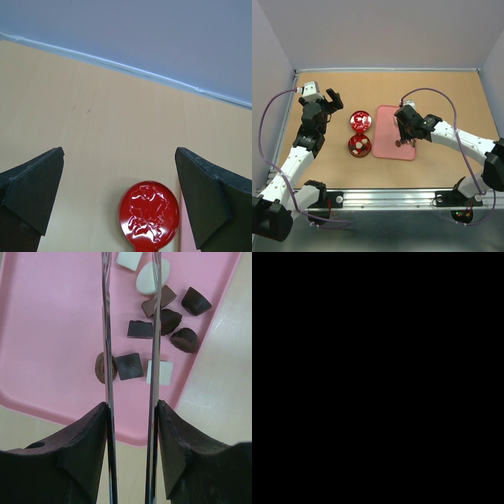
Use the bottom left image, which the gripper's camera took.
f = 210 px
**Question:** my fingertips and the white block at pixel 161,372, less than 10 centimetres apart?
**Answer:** yes

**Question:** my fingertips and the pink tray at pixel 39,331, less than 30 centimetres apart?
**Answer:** yes

